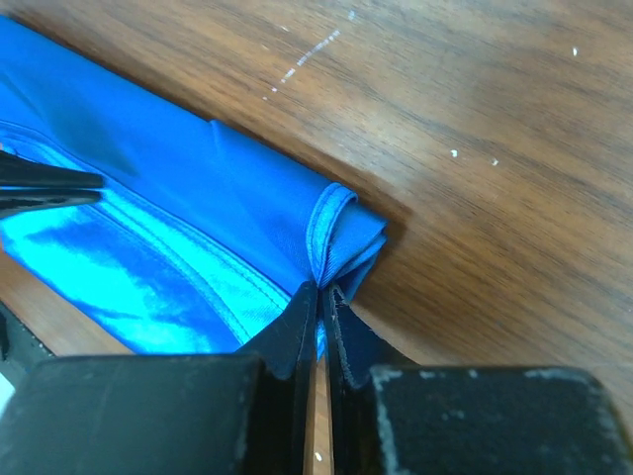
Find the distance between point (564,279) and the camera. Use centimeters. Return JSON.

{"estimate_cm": 11.5}

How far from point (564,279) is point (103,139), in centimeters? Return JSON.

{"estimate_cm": 20.2}

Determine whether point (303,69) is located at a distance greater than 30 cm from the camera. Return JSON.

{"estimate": false}

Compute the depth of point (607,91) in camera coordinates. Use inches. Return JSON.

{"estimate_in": 3.7}

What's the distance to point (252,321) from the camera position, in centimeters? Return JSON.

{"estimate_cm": 18.2}

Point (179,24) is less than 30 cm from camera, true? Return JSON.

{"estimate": true}

